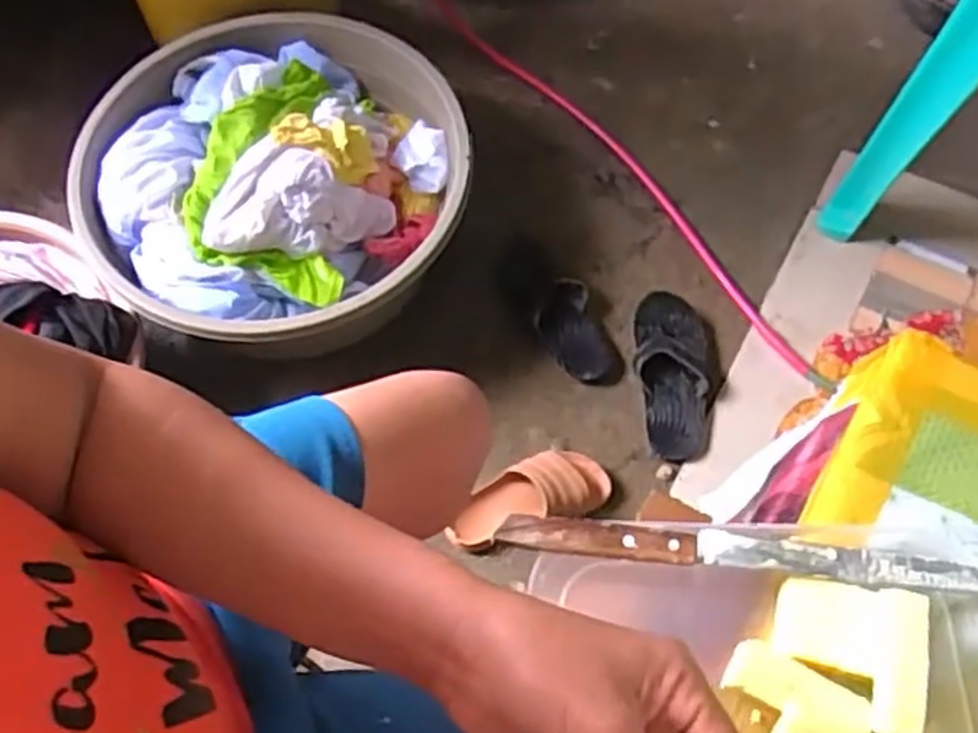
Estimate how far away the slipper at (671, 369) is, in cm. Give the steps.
Edge pixels: (660, 291), (694, 462)
Real size across the view ≈ 27.2 cm
Apparent size = √((694 - 660)² + (462 - 291)²) = 174 px
Focal length ≈ 860 px
Distance from the camera = focal length × real size / apparent size = 860 × 27.2 / 174 = 134.4 cm
